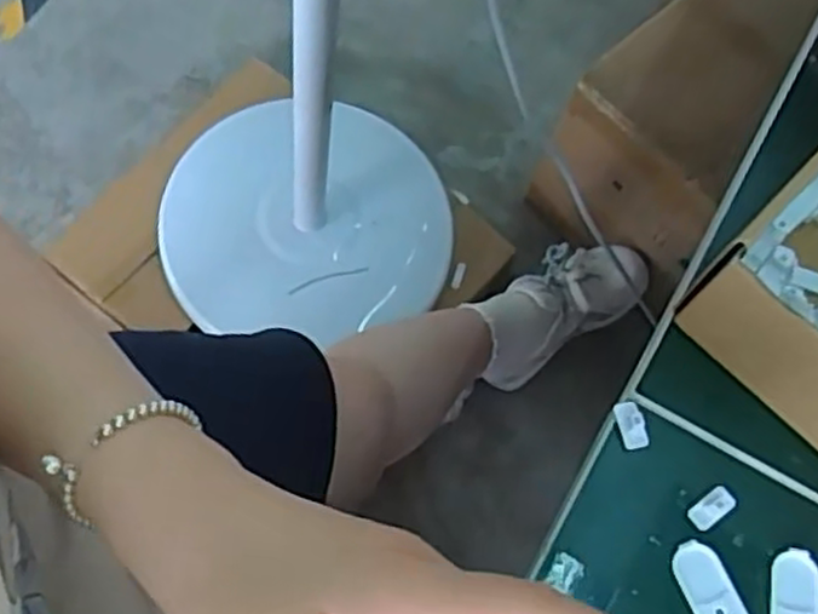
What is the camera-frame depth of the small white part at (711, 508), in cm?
36.2
